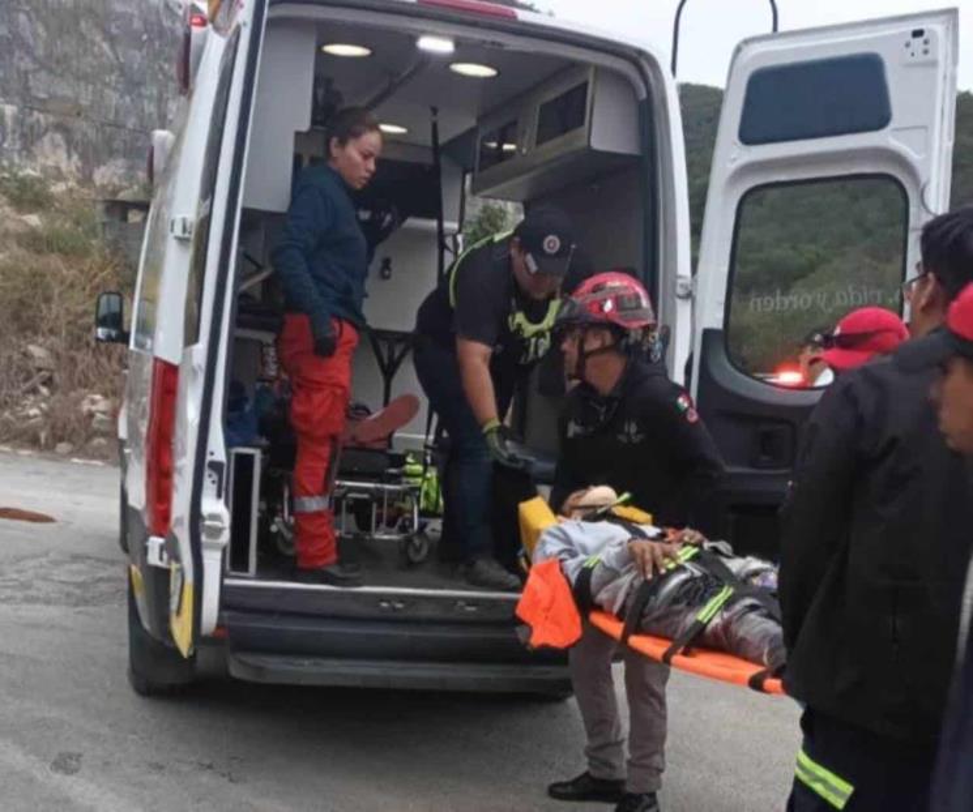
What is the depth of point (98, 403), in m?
15.082
